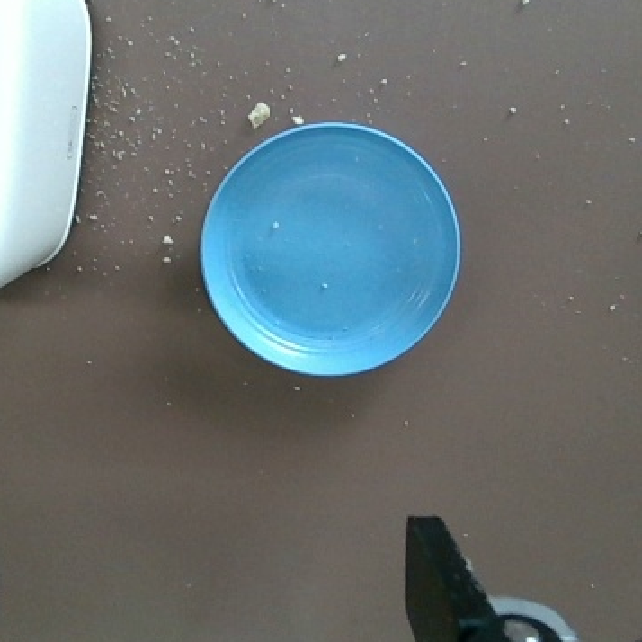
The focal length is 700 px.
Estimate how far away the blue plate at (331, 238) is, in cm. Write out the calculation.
Real size ~ 19.5 cm
Opposite edges: (202, 249), (459, 249)
Apparent size = 459 - 202 = 257 px
Depth = focal length * real size / apparent size = 700 * 19.5 / 257 = 53.1 cm
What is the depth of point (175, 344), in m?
0.578
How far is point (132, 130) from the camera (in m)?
0.539
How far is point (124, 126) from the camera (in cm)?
53.9
